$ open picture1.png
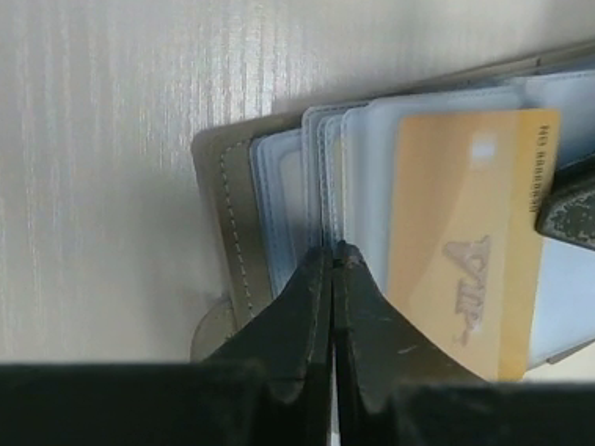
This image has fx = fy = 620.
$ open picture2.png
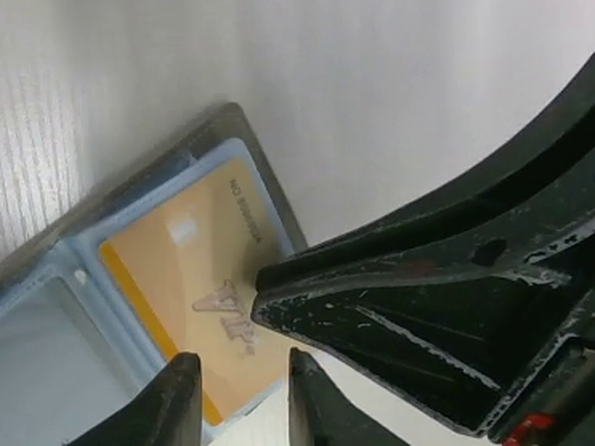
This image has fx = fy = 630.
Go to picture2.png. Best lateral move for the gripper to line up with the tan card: left.
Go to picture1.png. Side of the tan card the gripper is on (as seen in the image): left
